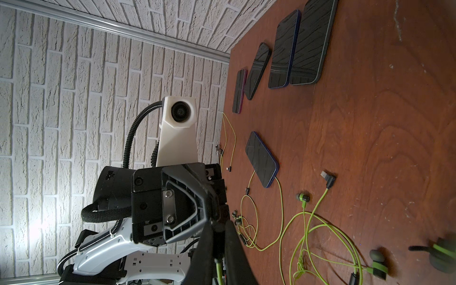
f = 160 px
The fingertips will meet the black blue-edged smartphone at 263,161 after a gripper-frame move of 10.5cm right, 13.5cm down and 27.2cm forward.
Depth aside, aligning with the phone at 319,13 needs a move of 16.9cm right and 14.7cm up.
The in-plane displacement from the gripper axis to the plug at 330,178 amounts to 15.8cm right and 6.3cm down.
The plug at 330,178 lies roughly 21.0cm from the fingertips.
